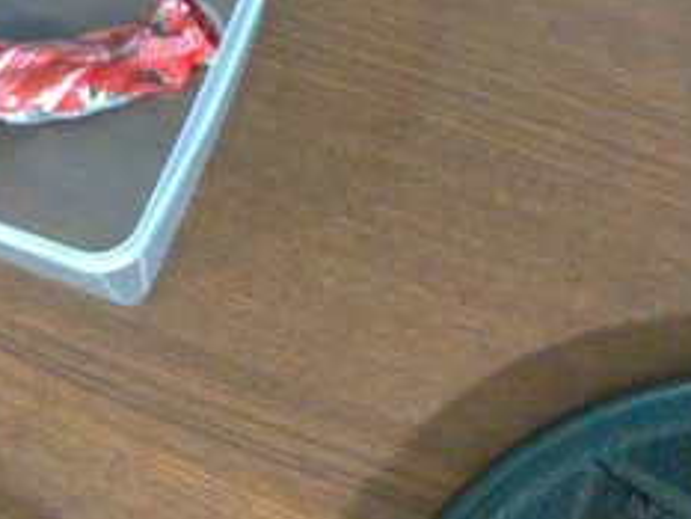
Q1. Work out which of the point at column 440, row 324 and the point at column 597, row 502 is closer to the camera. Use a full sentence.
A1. Between the point at column 597, row 502 and the point at column 440, row 324, the nearer to the camera turns out to be the point at column 597, row 502.

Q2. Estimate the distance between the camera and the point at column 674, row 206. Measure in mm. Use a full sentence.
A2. Seen from the camera, the point at column 674, row 206 lies at a depth of 447 millimetres.

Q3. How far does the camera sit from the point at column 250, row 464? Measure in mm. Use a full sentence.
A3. The estimated depth of the point at column 250, row 464 from the camera is 395 millimetres.

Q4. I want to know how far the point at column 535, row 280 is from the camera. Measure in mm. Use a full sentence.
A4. Looking through the camera, the point at column 535, row 280 is about 431 millimetres away.

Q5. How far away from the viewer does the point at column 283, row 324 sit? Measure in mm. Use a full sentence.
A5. The point at column 283, row 324 sits 414 millimetres from the camera.

